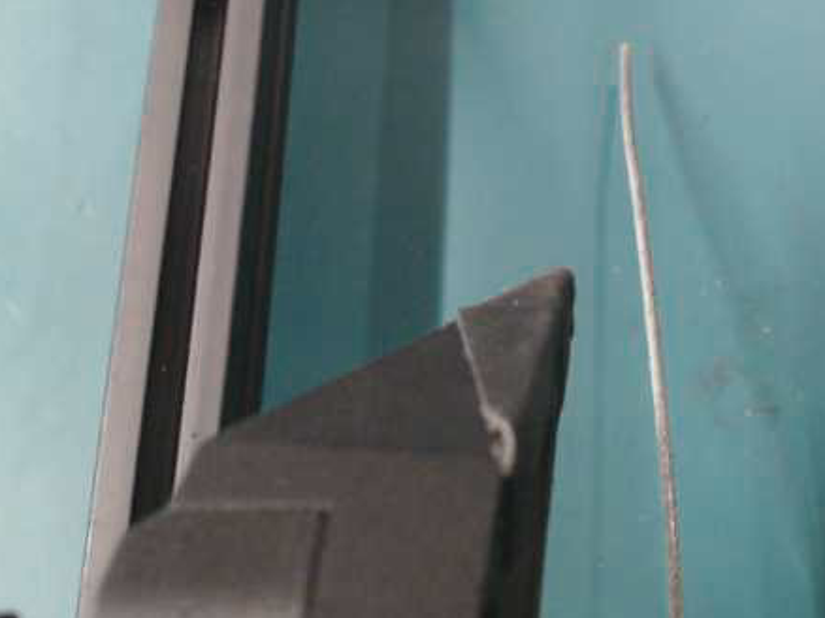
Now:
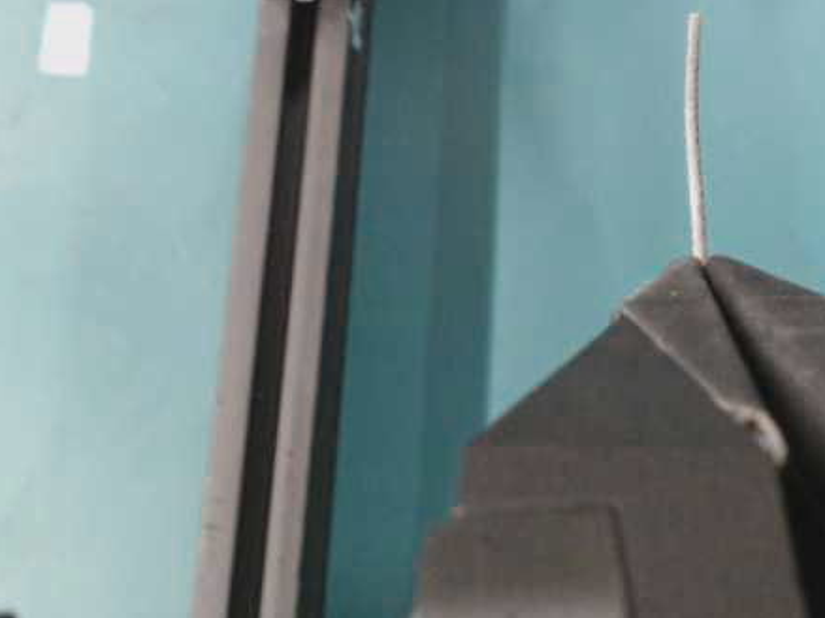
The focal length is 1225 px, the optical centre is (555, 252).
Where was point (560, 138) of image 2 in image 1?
[518, 78]
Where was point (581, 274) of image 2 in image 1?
[542, 229]
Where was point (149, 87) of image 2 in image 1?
[55, 27]
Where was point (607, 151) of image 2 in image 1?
[571, 92]
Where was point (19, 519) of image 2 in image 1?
out of view
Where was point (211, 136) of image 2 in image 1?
[124, 80]
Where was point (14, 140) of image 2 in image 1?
out of view
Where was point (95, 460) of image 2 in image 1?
out of view
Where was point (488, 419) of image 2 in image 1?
hidden
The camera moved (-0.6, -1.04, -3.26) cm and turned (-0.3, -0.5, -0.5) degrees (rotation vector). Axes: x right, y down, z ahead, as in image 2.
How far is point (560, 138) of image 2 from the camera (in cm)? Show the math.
Match in image 1: (518, 78)
Lens distortion: small
Corrected for the turn = (518, 78) rotated by (0.3, 0.5, 0.5) degrees = (530, 71)
Parallax in y = 71 - 138 = -67 px
Pixels from centre = 71 - 252 = -181 px
Depth = (focal length * move down - pixels from centre * move ahead) / parallax = (1225 * (-1.04) - (-181) * (-3.26)) / (-67) = (-1274 - 590.06) / (-67) = -1864.06 / (-67) = 27.8 cm
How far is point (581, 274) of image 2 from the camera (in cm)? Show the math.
Match in image 1: (542, 229)
Lens distortion: small
Corrected for the turn = (542, 229) rotated by (0.3, 0.5, 0.5) degrees = (553, 223)
Parallax in y = 223 - 274 = -51 px
Pixels from centre = 223 - 252 = -29 px
Depth = (focal length * move down - pixels from centre * move ahead) / parallax = (1225 * (-1.04) - (-29) * (-3.26)) / (-51) = (-1274 - 94.54) / (-51) = -1368.54 / (-51) = 26.8 cm
